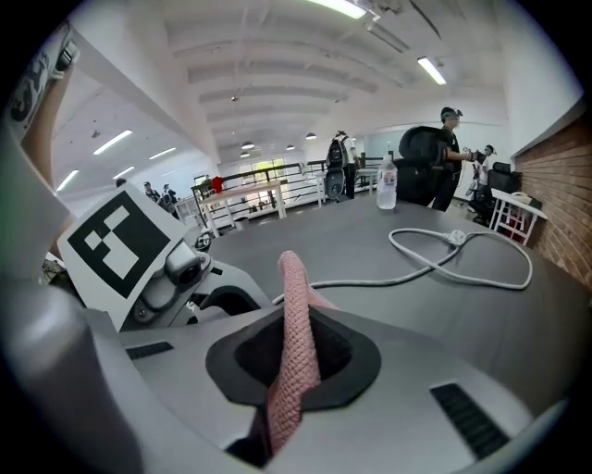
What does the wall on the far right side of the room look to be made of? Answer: It looks to be made of brick.
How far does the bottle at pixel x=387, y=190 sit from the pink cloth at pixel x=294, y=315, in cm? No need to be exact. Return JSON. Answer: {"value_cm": 54}
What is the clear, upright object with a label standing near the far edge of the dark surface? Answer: It is a plastic bottle.
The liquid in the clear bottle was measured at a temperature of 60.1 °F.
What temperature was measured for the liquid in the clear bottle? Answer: The liquid in the clear bottle was measured at 60.1 °F.
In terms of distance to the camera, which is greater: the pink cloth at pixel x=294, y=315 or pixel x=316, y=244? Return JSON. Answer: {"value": "pixel x=316, y=244"}
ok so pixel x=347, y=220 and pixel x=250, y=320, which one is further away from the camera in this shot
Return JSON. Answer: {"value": "pixel x=347, y=220"}
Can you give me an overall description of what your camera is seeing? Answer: I see a dark tabletop in a large room with a white ceiling, with my gripper in the foreground around a pink textured item. A light-coloured cable and a clear bottle are on the table, and a black-and-white marker is on the left. In the background there are people, railings and more tables.
